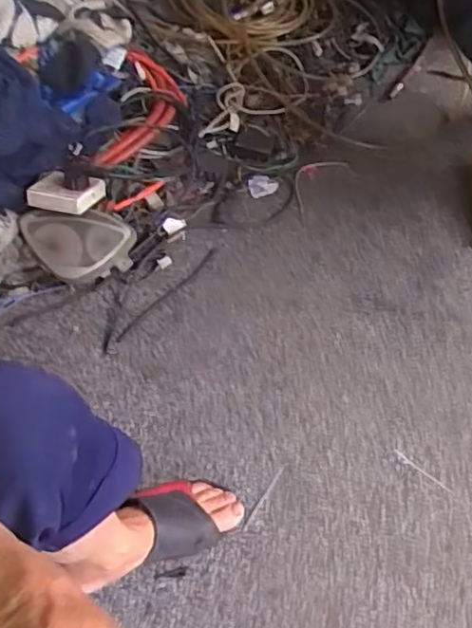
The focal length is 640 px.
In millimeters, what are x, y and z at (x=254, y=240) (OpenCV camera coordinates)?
(31, -124, 1084)

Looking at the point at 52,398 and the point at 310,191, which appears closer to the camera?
the point at 52,398

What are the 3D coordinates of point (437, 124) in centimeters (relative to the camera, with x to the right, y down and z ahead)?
(39.3, -37.0, 124.7)

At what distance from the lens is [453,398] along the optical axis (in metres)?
0.89

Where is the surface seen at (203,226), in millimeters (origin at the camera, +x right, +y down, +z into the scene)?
(-55, -150, 1101)

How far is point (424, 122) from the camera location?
1.25 m

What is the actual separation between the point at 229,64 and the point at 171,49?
0.401 feet

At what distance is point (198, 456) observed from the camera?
86.1 centimetres

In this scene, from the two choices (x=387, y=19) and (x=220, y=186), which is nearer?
(x=220, y=186)

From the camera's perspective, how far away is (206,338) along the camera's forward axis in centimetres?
96.5

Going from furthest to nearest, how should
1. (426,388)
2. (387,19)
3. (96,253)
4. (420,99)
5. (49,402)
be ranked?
(387,19), (420,99), (96,253), (426,388), (49,402)

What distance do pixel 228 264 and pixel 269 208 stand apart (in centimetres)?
14.9

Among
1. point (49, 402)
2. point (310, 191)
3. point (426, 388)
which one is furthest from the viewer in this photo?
point (310, 191)

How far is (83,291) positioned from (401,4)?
3.412 ft

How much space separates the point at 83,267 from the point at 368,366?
0.46 metres

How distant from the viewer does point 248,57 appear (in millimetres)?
1301

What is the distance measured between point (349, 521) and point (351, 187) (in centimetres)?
61.1

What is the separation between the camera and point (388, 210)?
1.12 m

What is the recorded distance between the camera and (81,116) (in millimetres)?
1108

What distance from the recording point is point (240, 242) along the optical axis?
3.549ft

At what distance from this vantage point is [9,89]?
1.09m

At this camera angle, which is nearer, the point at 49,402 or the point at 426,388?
the point at 49,402

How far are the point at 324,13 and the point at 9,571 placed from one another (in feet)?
4.71
